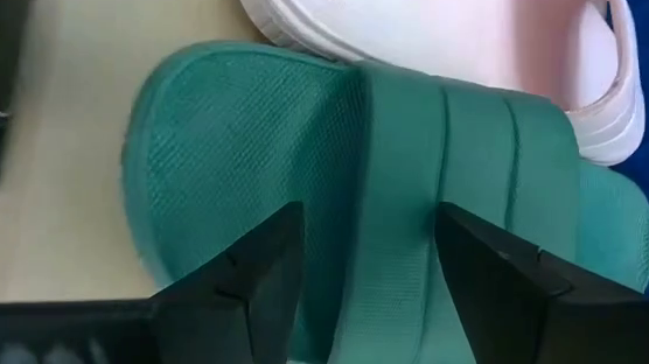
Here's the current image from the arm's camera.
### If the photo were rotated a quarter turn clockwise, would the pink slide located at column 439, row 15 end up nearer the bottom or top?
Bottom.

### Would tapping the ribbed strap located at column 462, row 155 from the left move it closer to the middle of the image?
No.

